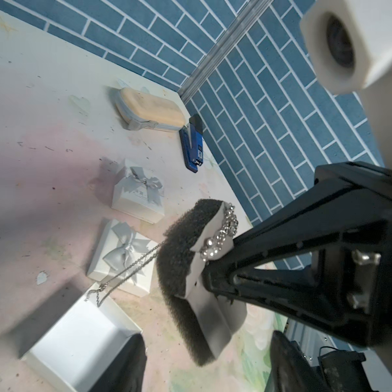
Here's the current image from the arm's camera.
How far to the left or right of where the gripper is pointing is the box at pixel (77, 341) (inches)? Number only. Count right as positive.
-5.0
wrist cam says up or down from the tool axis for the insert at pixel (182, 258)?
up
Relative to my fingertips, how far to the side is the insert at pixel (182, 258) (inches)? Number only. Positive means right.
-0.4
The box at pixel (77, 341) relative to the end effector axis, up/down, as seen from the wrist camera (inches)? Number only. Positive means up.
-4.6
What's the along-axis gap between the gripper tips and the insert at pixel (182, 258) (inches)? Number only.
0.3
